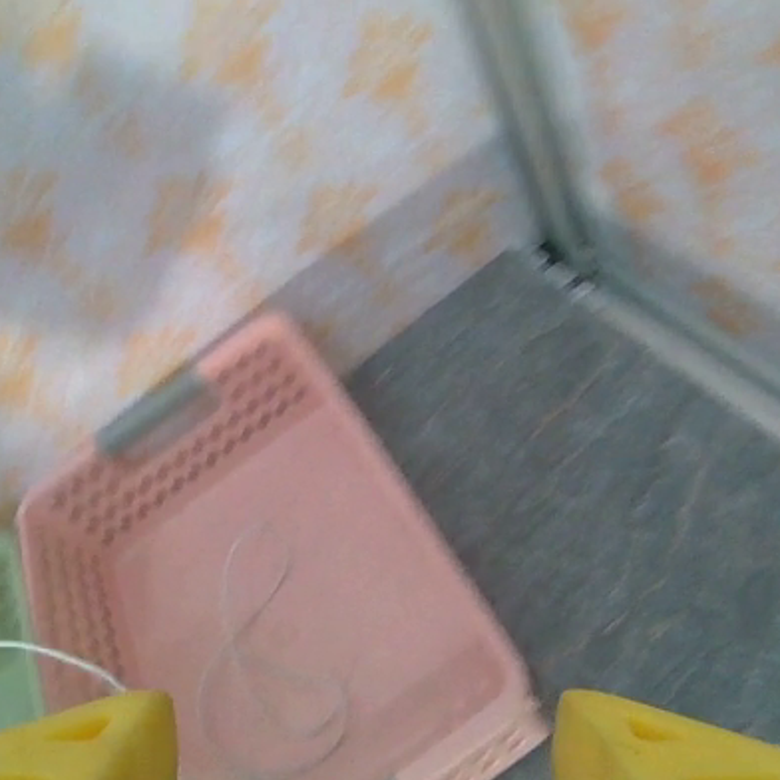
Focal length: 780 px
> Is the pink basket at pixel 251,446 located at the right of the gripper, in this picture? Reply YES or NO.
NO
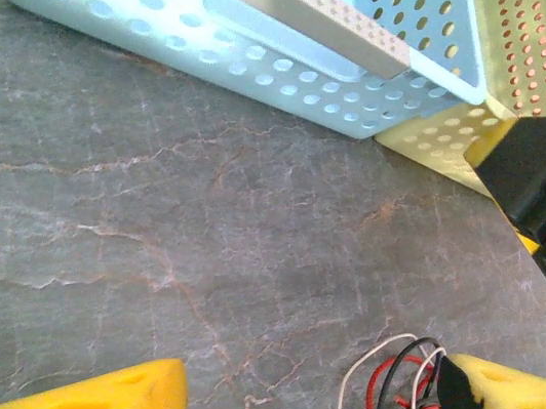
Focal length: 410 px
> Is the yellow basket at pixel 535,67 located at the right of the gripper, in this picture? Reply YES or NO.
YES
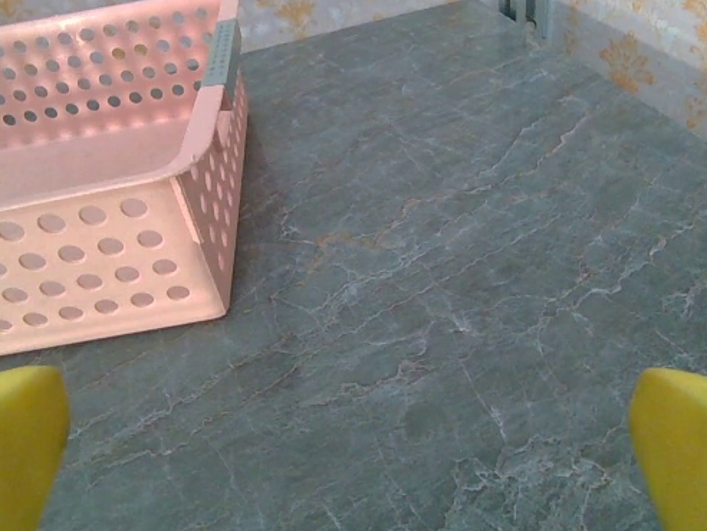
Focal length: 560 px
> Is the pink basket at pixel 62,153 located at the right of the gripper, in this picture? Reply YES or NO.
NO
